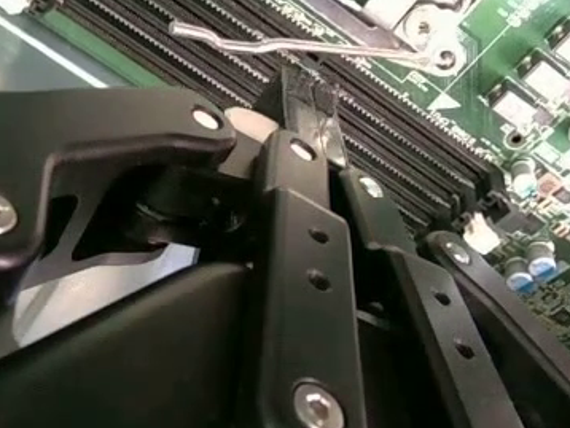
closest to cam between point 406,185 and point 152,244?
Point 152,244
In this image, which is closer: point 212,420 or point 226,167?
Point 212,420
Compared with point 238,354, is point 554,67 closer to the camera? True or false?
False
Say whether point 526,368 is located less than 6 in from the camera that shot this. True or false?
True
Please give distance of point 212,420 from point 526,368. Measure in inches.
2.6 in
